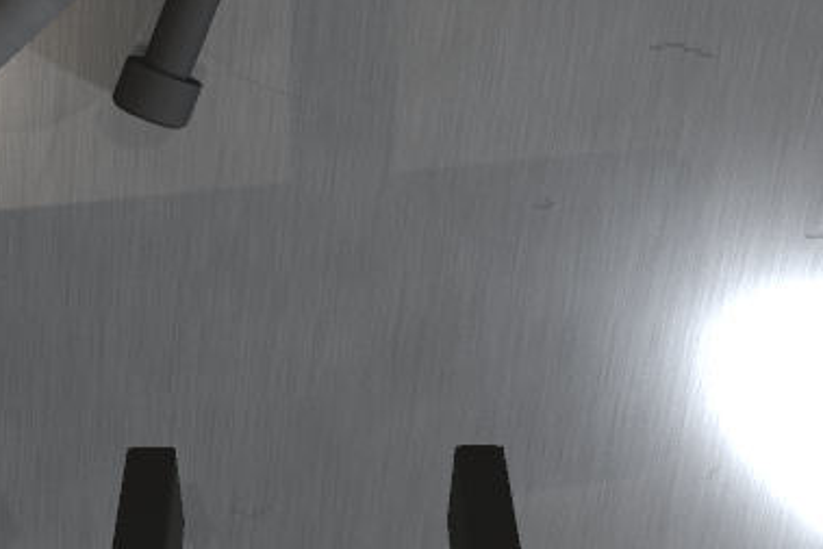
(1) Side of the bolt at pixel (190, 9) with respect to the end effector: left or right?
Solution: left
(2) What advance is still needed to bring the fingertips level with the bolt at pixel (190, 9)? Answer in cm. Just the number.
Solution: 6.9
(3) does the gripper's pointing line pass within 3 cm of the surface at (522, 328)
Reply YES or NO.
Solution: NO
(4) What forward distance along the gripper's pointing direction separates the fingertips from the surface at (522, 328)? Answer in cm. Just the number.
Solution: 6.8
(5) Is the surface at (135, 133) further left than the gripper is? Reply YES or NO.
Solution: YES
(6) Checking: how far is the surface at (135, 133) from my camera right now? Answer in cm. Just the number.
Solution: 18.1
